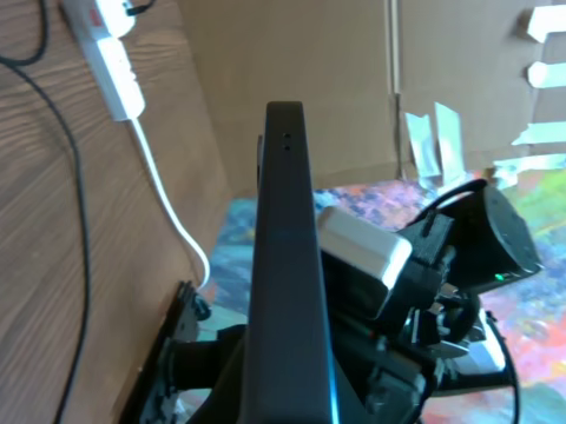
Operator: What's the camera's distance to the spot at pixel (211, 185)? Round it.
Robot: 86 centimetres.
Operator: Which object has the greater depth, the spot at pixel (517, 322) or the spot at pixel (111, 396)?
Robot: The spot at pixel (517, 322).
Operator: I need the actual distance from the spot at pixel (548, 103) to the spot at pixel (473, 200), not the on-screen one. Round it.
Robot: 83 centimetres.
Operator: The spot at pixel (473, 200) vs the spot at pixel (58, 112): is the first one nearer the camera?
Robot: Yes.
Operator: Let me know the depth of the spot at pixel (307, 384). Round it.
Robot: 6 centimetres.
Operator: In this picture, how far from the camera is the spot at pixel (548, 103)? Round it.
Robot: 85 centimetres.
